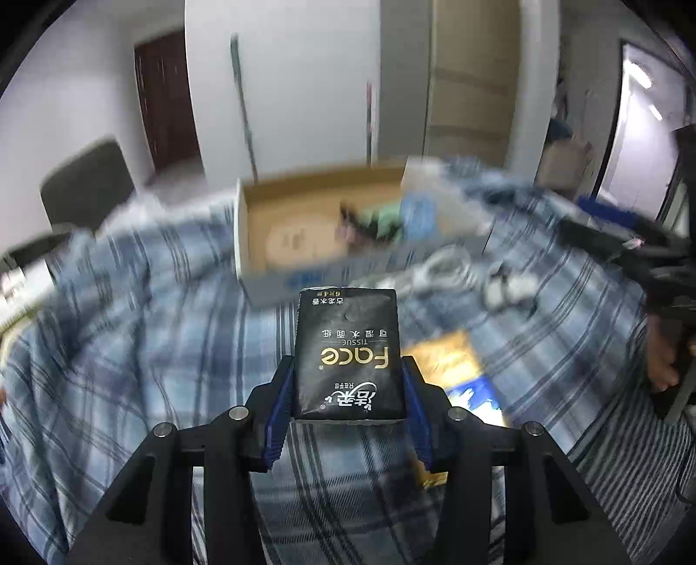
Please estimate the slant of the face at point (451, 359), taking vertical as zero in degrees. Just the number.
82

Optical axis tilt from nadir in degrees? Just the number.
47

